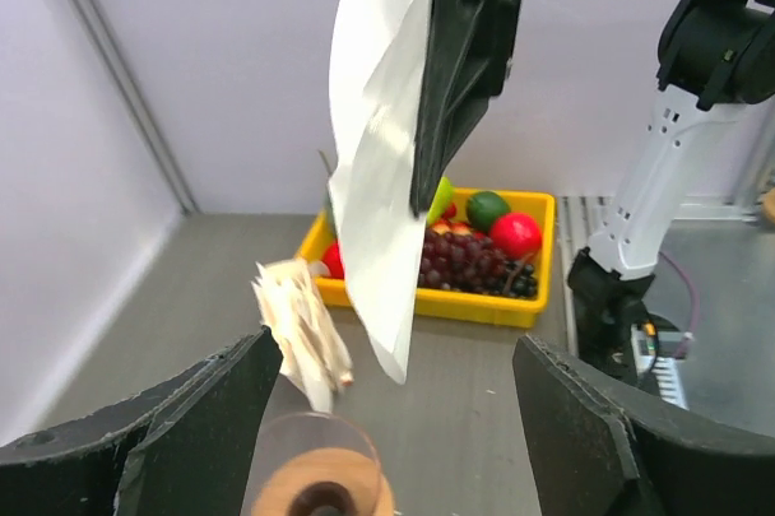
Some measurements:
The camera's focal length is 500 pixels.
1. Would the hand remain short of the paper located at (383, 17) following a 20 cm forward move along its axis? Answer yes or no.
no
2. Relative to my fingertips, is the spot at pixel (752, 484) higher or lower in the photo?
lower
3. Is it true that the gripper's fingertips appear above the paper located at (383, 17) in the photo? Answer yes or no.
no
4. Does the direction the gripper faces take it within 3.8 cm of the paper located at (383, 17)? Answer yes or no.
no
